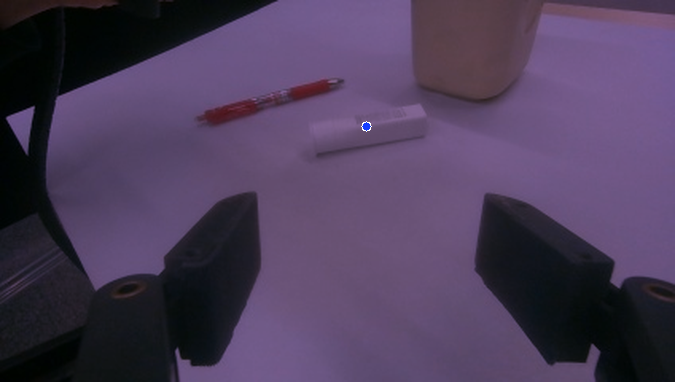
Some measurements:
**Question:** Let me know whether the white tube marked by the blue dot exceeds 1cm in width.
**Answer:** yes

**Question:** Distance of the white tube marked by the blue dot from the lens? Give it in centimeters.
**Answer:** 26cm

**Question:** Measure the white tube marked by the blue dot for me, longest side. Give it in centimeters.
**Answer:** 9cm

